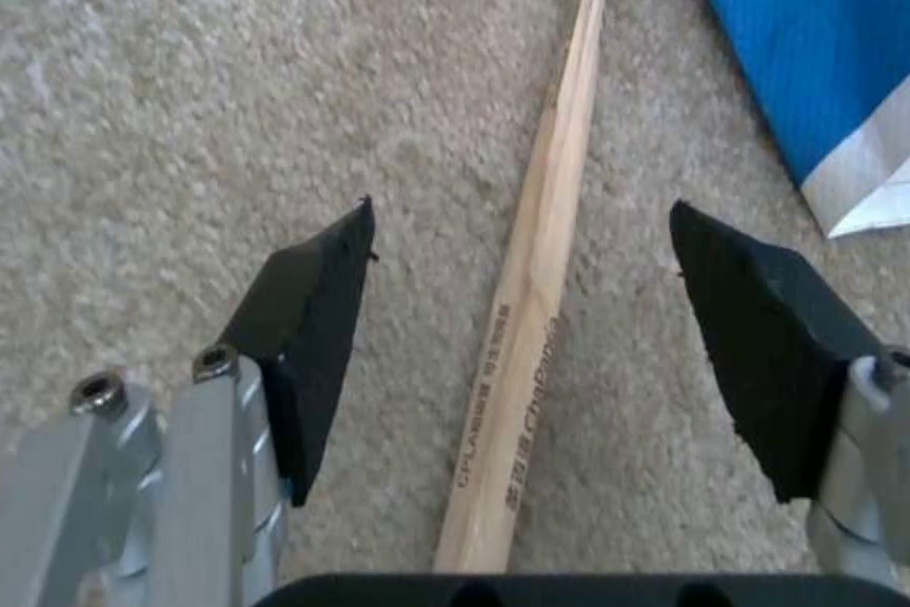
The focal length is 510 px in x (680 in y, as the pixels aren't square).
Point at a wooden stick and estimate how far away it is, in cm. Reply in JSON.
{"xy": [510, 380], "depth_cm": 12.6}
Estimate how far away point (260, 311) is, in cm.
8.8
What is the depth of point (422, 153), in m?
0.153
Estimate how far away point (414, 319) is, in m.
0.136
